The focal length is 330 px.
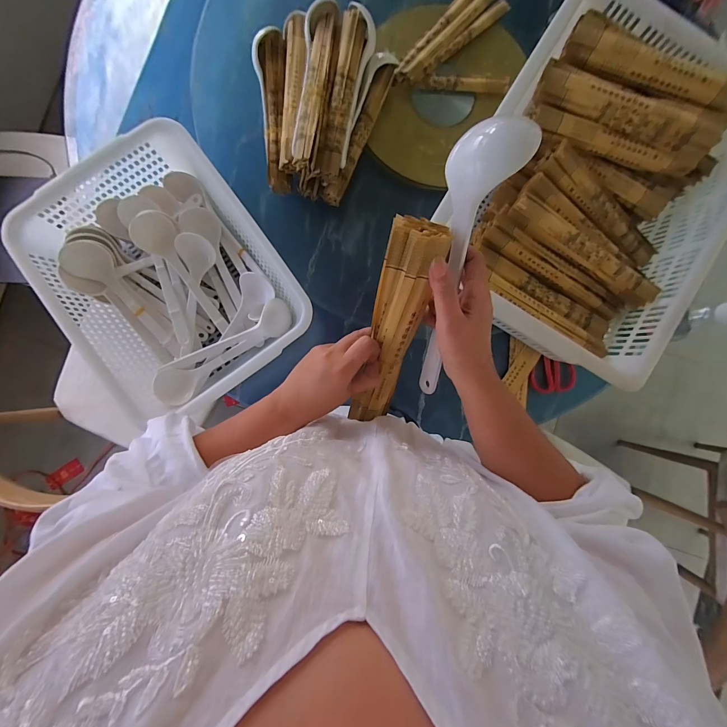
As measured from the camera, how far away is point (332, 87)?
55.1 cm

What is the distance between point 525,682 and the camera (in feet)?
0.536

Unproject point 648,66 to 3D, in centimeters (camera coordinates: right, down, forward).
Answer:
(42.8, -44.7, 49.3)

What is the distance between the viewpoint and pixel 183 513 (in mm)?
218

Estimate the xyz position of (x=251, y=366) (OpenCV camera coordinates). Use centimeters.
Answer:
(-18.6, 0.4, 54.3)

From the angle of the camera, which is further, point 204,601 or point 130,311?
point 130,311

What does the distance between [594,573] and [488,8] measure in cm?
96.5

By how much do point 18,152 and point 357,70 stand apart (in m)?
1.188

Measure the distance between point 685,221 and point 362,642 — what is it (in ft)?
2.699

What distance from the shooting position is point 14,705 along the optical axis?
14.2 centimetres

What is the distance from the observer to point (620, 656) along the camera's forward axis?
7.06 inches

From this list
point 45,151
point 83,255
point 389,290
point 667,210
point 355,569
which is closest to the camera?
point 355,569

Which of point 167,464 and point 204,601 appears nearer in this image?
point 204,601

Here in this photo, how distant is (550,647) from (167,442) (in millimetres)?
347

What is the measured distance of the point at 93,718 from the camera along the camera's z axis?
0.447 ft

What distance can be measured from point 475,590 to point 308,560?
10.4cm

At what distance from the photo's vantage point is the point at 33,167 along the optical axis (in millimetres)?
1063

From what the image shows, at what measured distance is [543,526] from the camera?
0.868ft

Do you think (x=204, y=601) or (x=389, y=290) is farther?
(x=389, y=290)

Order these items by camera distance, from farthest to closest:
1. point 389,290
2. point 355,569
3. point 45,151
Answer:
point 45,151 → point 389,290 → point 355,569

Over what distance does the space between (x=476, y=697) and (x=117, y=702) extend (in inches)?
6.24

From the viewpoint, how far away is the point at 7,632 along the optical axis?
0.165 meters

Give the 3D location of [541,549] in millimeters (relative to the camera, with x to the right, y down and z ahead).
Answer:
(131, 136, 240)
